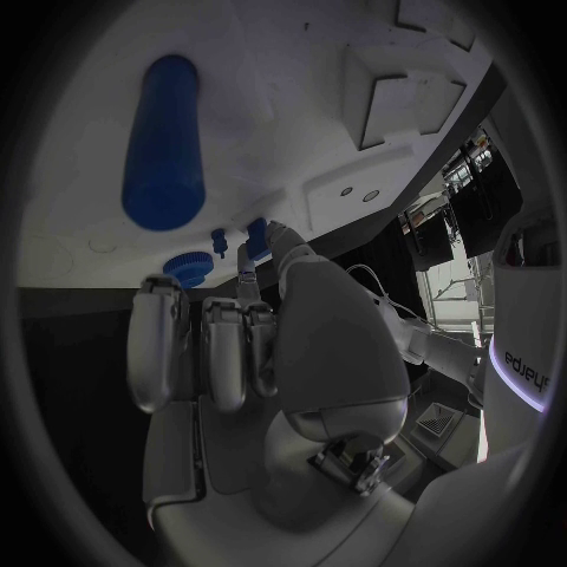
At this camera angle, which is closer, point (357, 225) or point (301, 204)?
point (301, 204)

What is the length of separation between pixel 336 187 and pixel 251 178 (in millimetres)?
78

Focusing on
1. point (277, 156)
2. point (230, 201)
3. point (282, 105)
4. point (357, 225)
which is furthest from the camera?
point (357, 225)

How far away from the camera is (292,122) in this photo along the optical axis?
0.218ft

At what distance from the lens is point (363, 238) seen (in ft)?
1.520

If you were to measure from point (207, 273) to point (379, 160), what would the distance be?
0.689ft

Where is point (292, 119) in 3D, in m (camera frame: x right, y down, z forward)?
(0.007, -0.068, 0.065)

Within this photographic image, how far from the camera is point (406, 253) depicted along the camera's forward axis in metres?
1.174

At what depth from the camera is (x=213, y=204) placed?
4.14 inches

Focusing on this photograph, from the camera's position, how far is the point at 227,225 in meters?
0.139

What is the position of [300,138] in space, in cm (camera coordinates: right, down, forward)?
(1.2, -6.8, 7.9)

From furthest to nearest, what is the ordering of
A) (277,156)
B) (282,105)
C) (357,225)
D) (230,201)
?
(357,225) > (230,201) > (277,156) > (282,105)

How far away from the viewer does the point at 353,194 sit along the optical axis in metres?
0.149

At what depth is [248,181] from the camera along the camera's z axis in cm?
9.8

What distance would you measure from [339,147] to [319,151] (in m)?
0.016

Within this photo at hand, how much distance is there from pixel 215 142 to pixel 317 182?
0.087 metres

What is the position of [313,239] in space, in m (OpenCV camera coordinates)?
(0.064, -0.067, 0.291)

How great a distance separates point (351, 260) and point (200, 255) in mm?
1321

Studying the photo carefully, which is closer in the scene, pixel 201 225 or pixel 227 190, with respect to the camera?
pixel 227 190

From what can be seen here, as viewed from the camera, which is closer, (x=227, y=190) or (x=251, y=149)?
(x=251, y=149)

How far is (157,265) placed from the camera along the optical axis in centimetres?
13.9

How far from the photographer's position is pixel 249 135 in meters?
0.066

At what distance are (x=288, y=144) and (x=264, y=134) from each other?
0.061 feet
